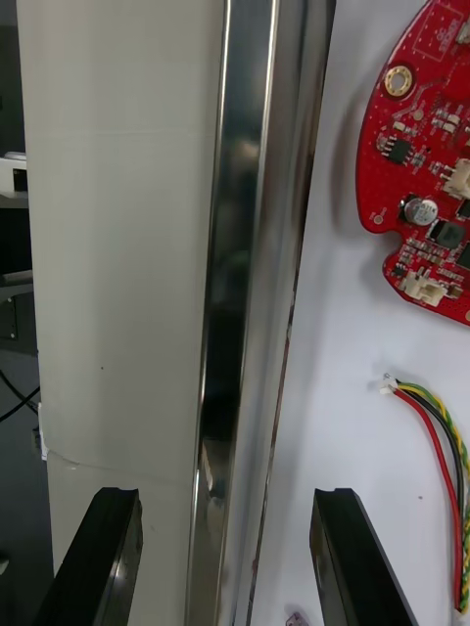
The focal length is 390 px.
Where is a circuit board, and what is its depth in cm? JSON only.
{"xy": [413, 157], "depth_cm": 9.2}
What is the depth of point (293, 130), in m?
0.088
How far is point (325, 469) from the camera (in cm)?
13.6
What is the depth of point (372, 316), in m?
0.117
